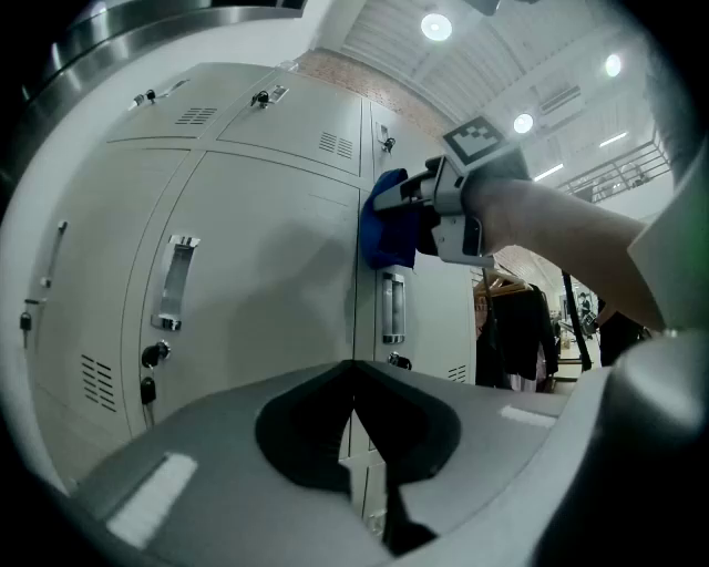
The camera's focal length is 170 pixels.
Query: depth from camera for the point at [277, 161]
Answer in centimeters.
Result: Looks like 21 centimeters.
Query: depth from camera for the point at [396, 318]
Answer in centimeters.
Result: Looks like 25 centimeters.
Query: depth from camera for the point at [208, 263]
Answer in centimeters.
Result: Looks like 15 centimeters.
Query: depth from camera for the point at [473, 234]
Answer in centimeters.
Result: Looks like 14 centimeters.
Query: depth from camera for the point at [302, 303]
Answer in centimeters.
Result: Looks like 19 centimeters.
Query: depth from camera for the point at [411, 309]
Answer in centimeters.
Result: Looks like 26 centimeters.
